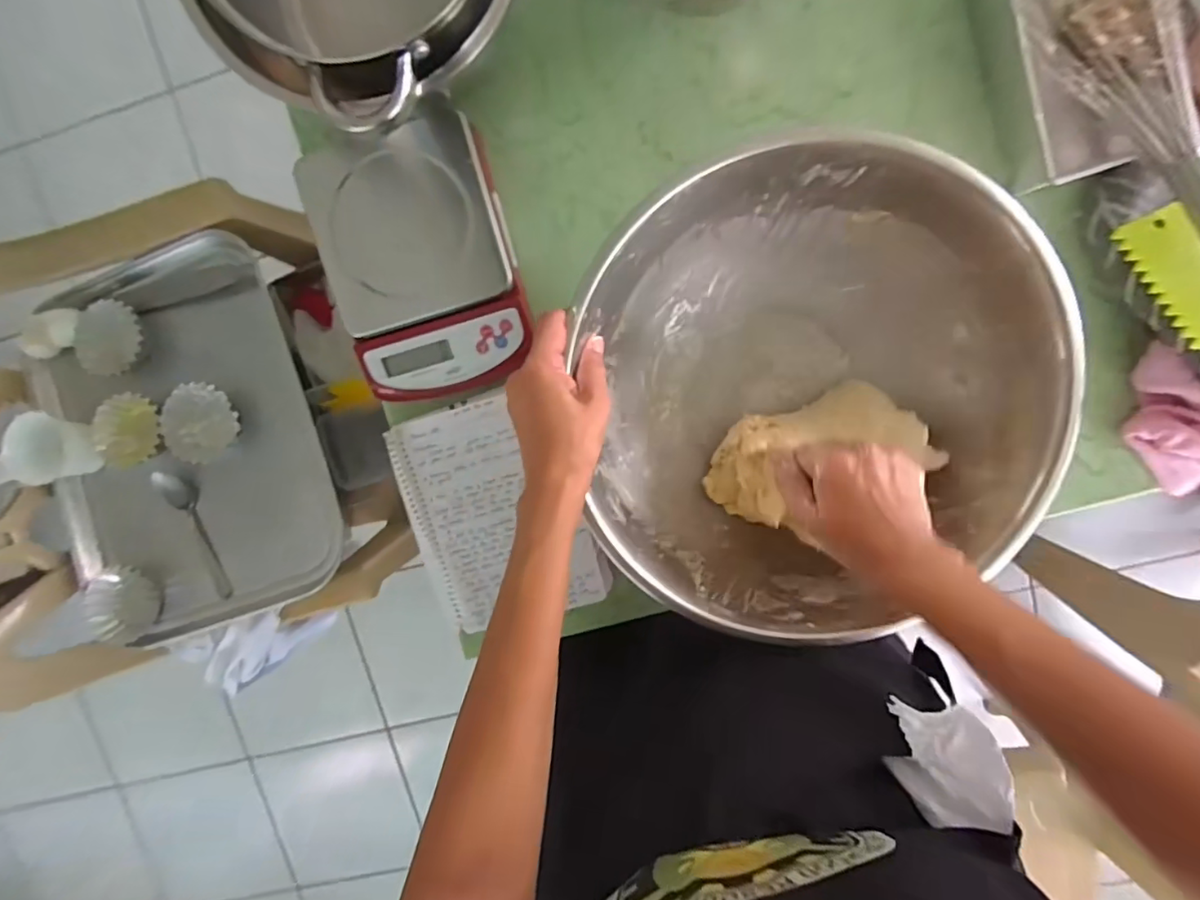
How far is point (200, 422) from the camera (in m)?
0.655
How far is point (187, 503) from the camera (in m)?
0.677
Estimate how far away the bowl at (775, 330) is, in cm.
44.9
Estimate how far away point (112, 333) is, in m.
0.671
